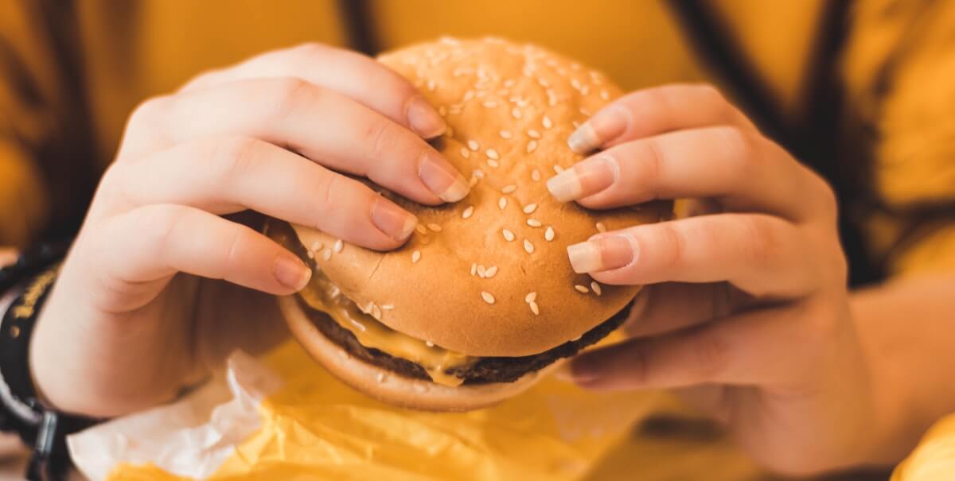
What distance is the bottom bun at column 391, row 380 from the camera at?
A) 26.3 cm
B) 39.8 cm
A
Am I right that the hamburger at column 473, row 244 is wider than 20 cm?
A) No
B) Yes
A
